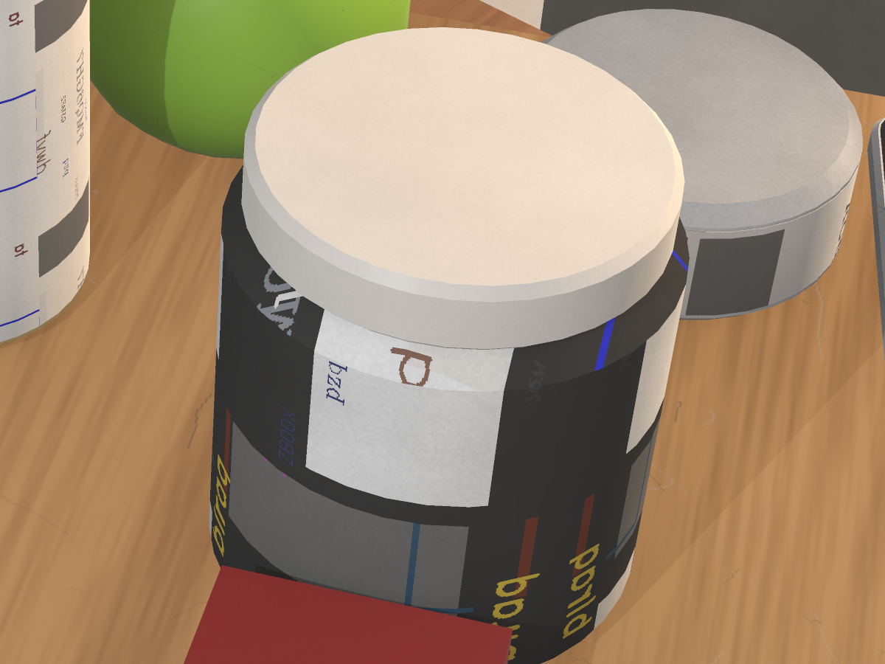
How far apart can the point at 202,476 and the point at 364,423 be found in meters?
0.098

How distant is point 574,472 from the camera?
497 mm

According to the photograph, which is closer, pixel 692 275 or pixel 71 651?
pixel 71 651

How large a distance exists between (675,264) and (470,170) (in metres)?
0.044

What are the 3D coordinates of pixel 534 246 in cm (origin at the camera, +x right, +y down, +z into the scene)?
(1.6, -1.5, 47.4)

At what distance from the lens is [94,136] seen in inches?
25.88

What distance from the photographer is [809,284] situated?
630mm

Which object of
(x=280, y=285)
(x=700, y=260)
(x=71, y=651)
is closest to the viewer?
(x=280, y=285)

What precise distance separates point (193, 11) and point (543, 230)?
15.6cm

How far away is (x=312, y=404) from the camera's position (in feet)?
1.596

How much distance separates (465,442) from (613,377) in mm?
30

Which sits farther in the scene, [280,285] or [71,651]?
[71,651]

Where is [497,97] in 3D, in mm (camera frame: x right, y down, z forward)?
(10, -45, 507)

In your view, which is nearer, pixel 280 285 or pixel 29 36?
pixel 280 285

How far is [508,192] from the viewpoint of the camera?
485 mm

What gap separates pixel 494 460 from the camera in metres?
0.486

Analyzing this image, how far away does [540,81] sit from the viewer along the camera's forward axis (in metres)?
0.512

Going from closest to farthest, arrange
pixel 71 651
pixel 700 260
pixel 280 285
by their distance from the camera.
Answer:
pixel 280 285
pixel 71 651
pixel 700 260

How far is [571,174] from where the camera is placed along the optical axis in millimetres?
491

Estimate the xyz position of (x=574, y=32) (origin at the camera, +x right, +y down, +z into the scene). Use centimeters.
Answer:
(3.2, -7.3, 64.8)

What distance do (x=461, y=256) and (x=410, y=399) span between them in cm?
2.8

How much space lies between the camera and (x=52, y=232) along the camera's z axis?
58.3 centimetres

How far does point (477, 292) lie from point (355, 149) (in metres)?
0.044
